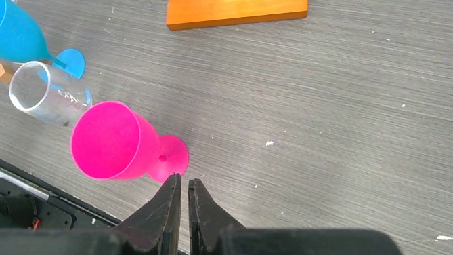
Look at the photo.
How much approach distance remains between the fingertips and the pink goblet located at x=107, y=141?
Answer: Around 14.9 centimetres
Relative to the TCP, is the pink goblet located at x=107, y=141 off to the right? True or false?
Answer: False
